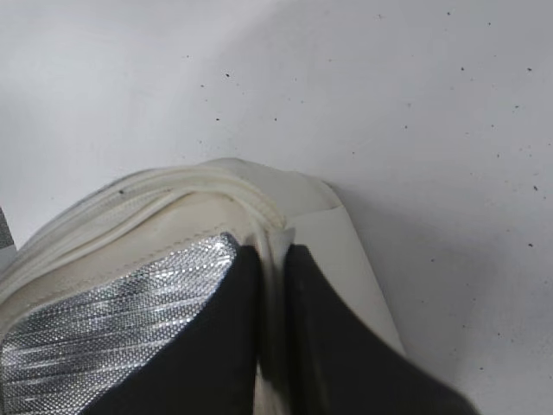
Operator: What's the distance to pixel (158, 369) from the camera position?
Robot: ~66 mm
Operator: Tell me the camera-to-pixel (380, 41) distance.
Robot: ~236 mm
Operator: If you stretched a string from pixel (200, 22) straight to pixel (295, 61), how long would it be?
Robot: ~71 mm
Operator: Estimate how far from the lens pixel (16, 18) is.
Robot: ~322 mm
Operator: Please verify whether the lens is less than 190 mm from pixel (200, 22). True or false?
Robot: False
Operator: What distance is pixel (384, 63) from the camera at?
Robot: ~236 mm
